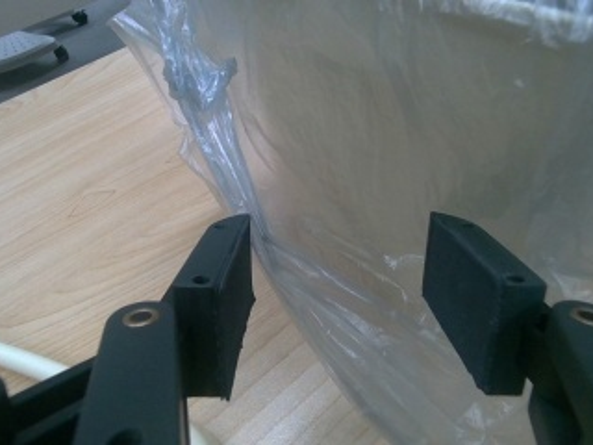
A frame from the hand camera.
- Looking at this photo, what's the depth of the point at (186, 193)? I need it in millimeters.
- Somewhere near 254 millimeters.
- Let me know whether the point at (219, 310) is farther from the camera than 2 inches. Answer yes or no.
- yes
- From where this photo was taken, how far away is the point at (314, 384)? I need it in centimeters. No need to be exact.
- 17 centimeters from the camera.
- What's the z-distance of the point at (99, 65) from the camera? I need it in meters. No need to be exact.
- I'd estimate 0.38 meters.
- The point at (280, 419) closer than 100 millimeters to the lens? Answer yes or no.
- no
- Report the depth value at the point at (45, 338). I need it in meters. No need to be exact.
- About 0.20 meters.
